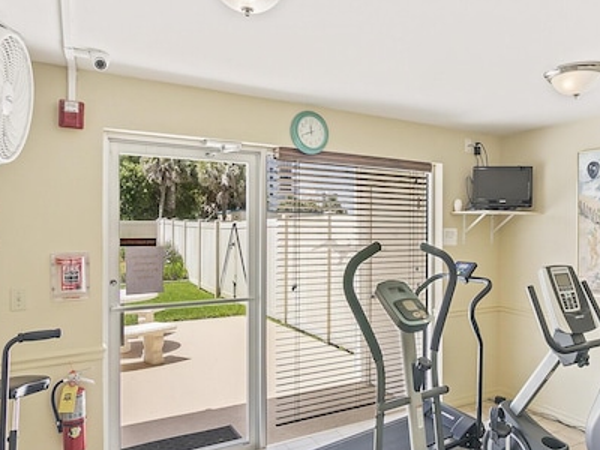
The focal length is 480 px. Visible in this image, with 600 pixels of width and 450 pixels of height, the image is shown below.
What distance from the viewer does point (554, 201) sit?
367 cm

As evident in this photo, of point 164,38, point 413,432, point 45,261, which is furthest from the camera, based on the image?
point 45,261

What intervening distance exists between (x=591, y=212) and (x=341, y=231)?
1897 millimetres

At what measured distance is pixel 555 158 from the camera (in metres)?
3.67

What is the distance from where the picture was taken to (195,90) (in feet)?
10.1

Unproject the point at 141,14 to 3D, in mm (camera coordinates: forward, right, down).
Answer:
(2075, -633, -860)

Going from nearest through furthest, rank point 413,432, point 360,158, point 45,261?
point 413,432 → point 45,261 → point 360,158

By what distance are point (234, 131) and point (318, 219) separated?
880 millimetres

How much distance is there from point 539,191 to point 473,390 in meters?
1.85

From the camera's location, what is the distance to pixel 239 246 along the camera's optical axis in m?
3.32

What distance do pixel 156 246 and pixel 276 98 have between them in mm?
1226

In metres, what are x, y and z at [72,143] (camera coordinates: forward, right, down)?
(2.80, -1.22, -0.44)

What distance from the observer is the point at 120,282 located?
3.02 m

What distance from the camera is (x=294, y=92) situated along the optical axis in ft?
10.1

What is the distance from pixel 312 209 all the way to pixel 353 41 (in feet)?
4.96

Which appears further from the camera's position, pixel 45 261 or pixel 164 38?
pixel 45 261

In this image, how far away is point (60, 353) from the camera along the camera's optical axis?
2765mm

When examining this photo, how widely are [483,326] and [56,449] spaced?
128 inches

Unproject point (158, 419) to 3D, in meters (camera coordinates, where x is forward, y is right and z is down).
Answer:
(3.27, -0.92, 1.28)

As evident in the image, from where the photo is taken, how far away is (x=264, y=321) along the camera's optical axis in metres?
3.36

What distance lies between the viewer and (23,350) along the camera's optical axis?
2702mm

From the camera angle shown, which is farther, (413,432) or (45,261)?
(45,261)

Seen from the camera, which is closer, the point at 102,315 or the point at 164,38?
the point at 164,38
